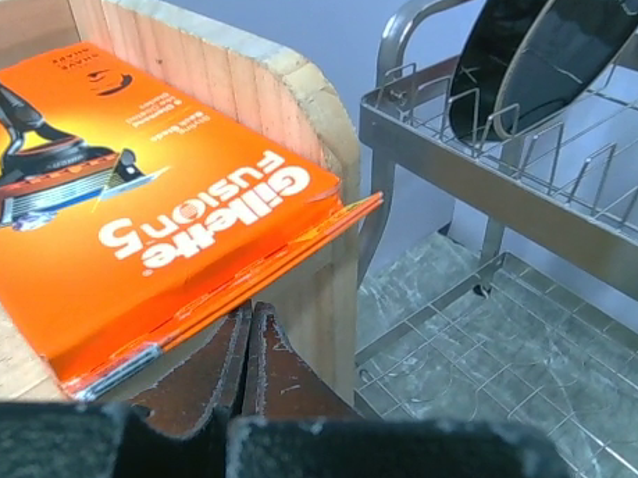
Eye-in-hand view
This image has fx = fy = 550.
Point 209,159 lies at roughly 0.180 m from the camera.
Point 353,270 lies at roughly 0.209 m from the camera.
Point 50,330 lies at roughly 0.128 m from the camera.
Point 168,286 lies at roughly 0.138 m from the camera.
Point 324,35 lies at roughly 0.506 m from the camera.
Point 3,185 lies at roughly 0.175 m from the camera.
